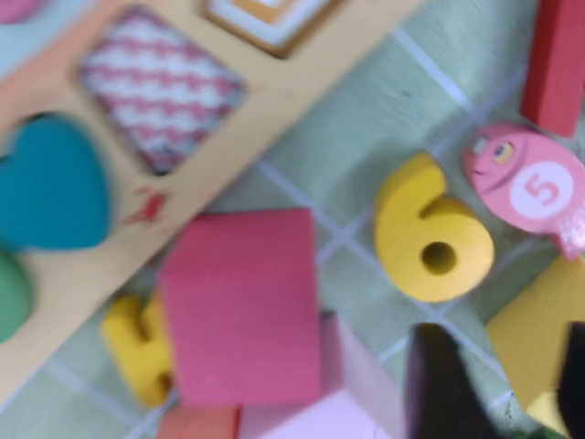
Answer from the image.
> If the magenta block at 242,306 were stacked directly on top of the pink fish at 536,188, which way would the magenta block at 242,306 have to shift sideways in the image: right or left?
A. right
B. left
A. right
> Which way would you flick the pink fish at 536,188, right or left from the camera's view, to widen its gap to the magenta block at 242,306?
A. left
B. right
B. right
